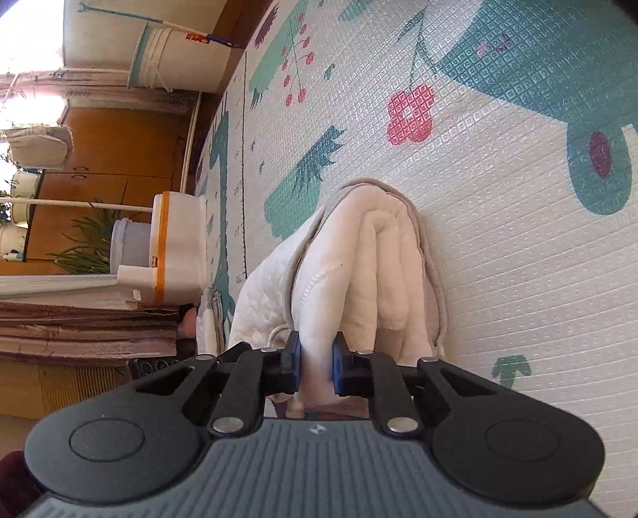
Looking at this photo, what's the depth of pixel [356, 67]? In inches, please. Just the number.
10.6
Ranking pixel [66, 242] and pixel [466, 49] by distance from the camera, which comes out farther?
pixel [66, 242]
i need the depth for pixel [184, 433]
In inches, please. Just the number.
2.0
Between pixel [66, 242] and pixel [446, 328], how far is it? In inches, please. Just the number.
64.3
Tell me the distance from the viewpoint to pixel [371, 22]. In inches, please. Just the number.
9.6
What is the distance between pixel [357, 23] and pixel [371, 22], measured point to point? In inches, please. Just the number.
1.2
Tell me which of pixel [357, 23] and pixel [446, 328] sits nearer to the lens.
pixel [446, 328]
